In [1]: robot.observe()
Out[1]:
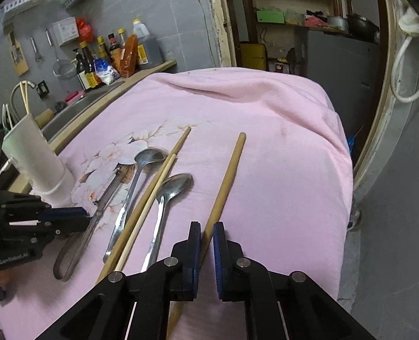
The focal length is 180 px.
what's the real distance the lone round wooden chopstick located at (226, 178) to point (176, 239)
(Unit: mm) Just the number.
72
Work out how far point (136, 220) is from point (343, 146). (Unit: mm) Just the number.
245
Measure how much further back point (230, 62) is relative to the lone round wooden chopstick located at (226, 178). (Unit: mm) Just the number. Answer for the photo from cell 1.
477
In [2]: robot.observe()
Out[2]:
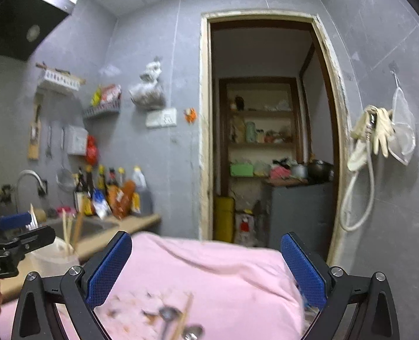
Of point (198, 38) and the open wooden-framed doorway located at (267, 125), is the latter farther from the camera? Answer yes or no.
yes
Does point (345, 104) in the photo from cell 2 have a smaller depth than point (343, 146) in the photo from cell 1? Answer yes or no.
no
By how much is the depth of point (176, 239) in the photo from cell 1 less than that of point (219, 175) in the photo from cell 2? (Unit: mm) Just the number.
1911
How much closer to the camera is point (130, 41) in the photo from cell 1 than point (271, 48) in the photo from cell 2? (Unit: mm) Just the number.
1031
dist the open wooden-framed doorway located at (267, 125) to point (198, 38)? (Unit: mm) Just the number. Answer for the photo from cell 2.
1461
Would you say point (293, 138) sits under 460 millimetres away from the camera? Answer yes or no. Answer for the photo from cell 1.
yes
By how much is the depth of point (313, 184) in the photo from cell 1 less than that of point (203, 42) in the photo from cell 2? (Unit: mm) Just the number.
705
